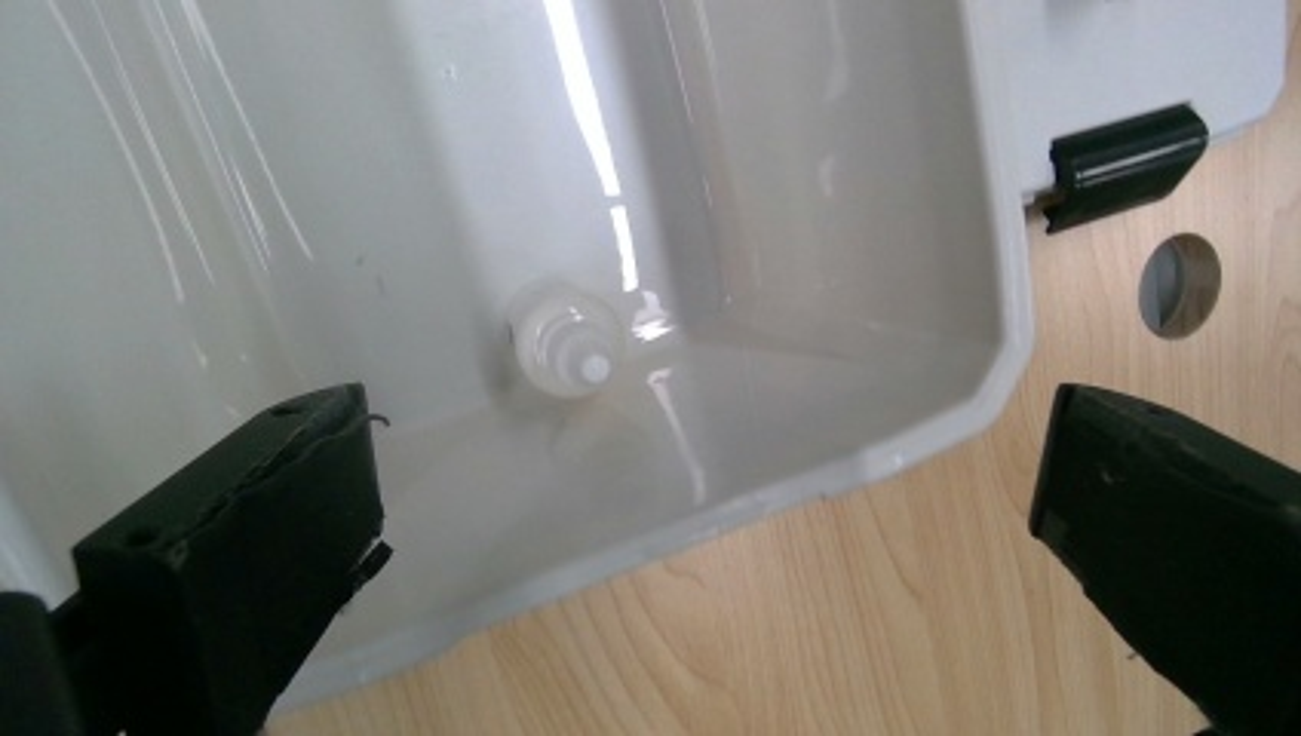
Verify: width of the small white bottle at (x=566, y=335) > 0.05 m?
no

